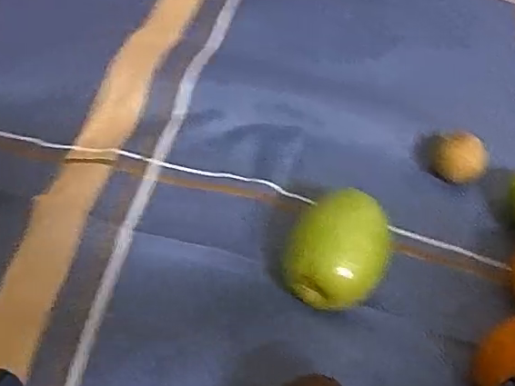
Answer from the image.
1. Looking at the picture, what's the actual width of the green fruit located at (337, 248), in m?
0.040
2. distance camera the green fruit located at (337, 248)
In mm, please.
203
